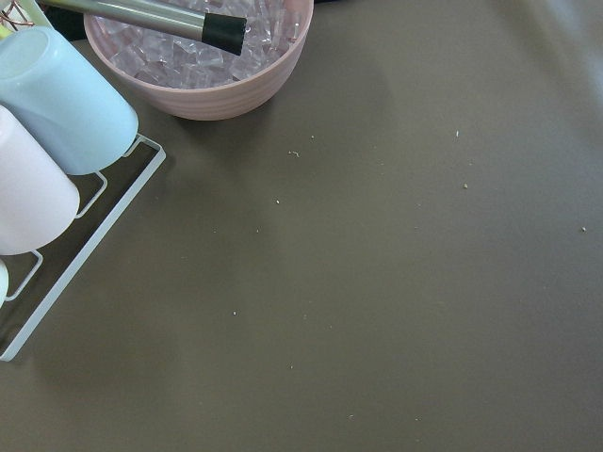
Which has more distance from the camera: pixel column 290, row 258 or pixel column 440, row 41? pixel column 440, row 41
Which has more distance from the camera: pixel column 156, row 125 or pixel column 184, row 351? pixel column 156, row 125
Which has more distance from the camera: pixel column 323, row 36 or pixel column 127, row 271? pixel column 323, row 36
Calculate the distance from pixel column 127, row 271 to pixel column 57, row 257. 6.5 cm
